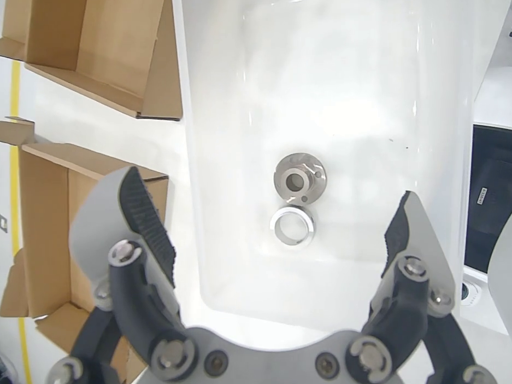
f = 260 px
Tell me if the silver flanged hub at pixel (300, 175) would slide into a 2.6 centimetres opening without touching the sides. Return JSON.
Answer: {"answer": false}
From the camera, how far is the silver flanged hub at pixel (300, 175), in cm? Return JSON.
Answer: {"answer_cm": 25.6}
